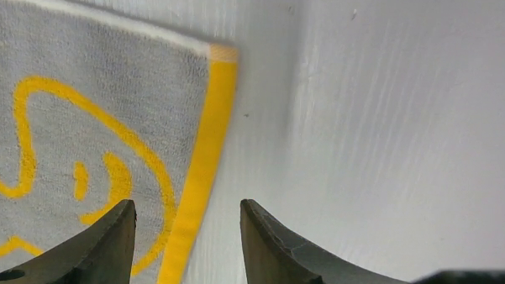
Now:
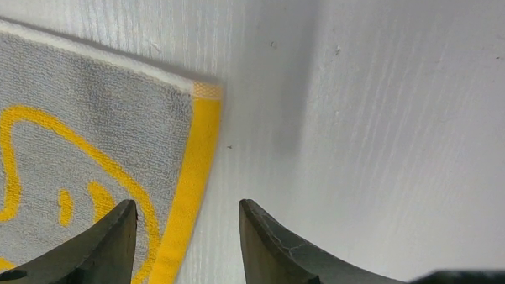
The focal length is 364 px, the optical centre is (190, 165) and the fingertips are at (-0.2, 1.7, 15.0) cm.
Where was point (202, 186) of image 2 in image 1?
[218, 152]
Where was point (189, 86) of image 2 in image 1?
[205, 49]
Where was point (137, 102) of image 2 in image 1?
[153, 68]
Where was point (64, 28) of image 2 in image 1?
out of view
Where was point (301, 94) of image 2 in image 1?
[316, 59]
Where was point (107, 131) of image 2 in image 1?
[123, 99]
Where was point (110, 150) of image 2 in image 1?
[126, 119]
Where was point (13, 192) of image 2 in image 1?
[28, 167]
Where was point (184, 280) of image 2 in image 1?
[199, 253]
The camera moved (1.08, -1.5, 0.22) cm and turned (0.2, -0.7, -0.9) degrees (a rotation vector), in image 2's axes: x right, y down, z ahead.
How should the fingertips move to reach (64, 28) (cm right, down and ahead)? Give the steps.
In image 1: out of view, so can't triangulate
Estimated depth ≈ 16.0 cm
Right of the camera = (x - centre x) · depth / focal length = (64 - 190) · 16.0 / 364 = -5.5 cm
Down from the camera = (y - centre y) · depth / focal length = (28 - 165) · 16.0 / 364 = -6.0 cm
From the fingertips = (right, down, depth) - fingertips = (-5.5, -6.0, 16.0) - (-0.2, 1.7, 15.0) = (-5.3, -7.7, 1.0) cm
Is that point where the fingertips would close? no
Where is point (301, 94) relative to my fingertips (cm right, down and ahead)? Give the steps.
In image 1: (316, 59)
Lens distortion: small
With the camera's turn undone = (316, 59) rotated by (-0.2, 0.7, 0.9) degrees = (323, 62)
Shift in y = 62 - 94 = -32 px
Pixels from centre = 62 - 165 = -103 px
Depth = (focal length · move down - pixels from centre · move ahead) / shift = (364 · (-1.5) - (-103) · 0.22) / (-32) = (-546 - (-22.66)) / (-32) = -523.34 / (-32) = 16.4 cm
Right of the camera = (x - centre x) · depth / focal length = (301 - 190) · 16.4 / 364 = 5.0 cm
Down from the camera = (y - centre y) · depth / focal length = (94 - 165) · 16.4 / 364 = -3.2 cm
From the fingertips = (right, down, depth) - fingertips = (5.0, -3.2, 16.4) - (-0.2, 1.7, 15.0) = (5.2, -4.9, 1.4) cm
Is that point where the fingertips would close? no
